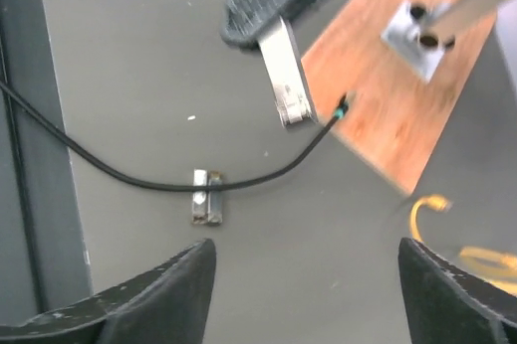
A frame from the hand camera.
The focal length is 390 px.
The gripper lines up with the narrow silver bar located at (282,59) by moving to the left.
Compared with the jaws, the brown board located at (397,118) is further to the right in the image.
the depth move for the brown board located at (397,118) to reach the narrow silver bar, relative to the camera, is closer
